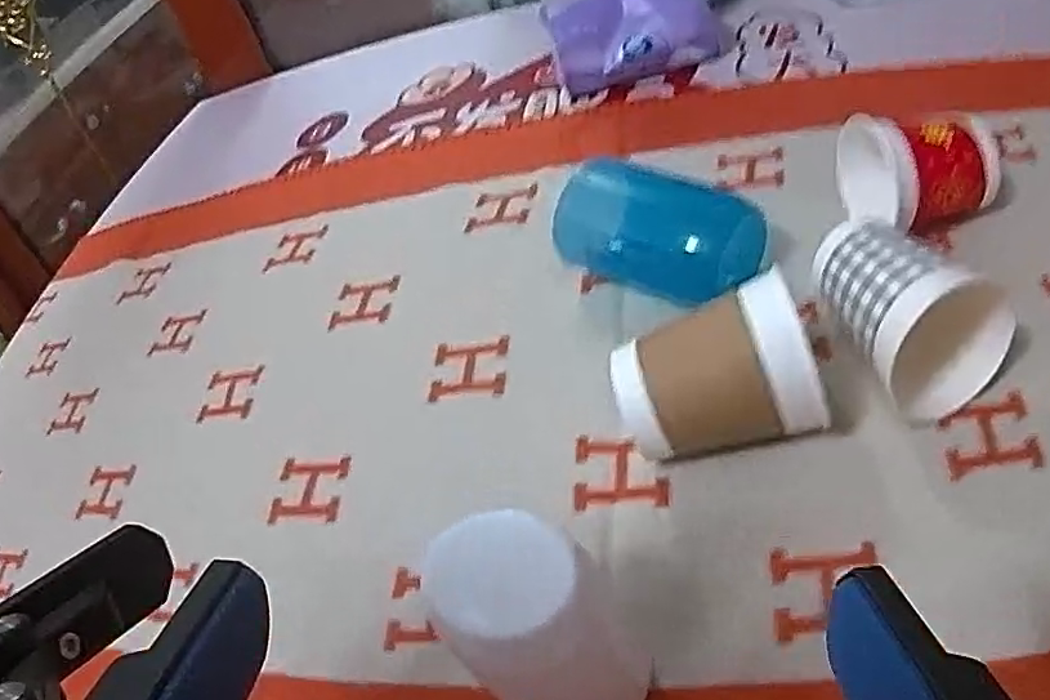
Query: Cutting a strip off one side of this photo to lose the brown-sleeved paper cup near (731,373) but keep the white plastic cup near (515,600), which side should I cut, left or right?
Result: right
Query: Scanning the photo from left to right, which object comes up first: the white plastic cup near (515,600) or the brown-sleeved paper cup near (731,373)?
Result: the white plastic cup
